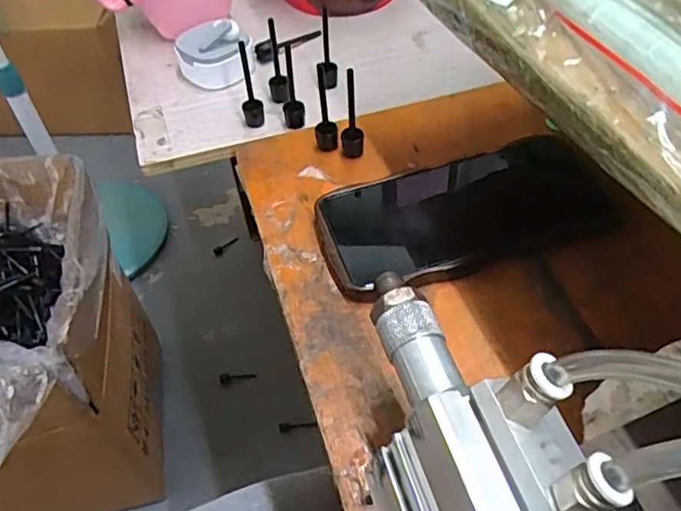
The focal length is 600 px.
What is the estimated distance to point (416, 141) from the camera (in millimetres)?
410

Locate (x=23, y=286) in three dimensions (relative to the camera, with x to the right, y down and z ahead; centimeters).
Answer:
(-42.6, 4.1, 81.7)

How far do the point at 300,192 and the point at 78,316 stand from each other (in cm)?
38.7

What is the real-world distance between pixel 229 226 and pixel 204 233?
5.9 cm

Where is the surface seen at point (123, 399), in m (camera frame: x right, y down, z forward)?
(-0.304, 0.201, 0.852)

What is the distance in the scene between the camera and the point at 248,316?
1186 mm

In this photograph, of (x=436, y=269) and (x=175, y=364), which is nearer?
(x=436, y=269)

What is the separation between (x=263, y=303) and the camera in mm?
1201

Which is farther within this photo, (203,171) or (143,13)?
(203,171)

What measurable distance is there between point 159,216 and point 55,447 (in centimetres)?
61.9

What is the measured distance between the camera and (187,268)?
1275 millimetres

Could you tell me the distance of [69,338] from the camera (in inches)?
25.40

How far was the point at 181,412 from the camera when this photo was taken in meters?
1.065

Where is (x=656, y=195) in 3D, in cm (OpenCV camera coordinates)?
(9.9, -1.9, 18.7)

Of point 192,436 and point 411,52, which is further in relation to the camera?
point 192,436

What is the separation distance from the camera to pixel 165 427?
3.450 ft

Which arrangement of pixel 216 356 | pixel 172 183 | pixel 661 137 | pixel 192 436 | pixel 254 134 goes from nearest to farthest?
pixel 661 137, pixel 254 134, pixel 192 436, pixel 216 356, pixel 172 183

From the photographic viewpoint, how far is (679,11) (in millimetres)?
234

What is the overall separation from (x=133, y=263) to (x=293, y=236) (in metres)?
0.979

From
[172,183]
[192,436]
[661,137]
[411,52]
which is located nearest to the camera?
[661,137]

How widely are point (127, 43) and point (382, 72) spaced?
22.5cm

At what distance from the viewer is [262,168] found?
39.9 cm

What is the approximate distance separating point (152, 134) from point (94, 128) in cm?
130.3
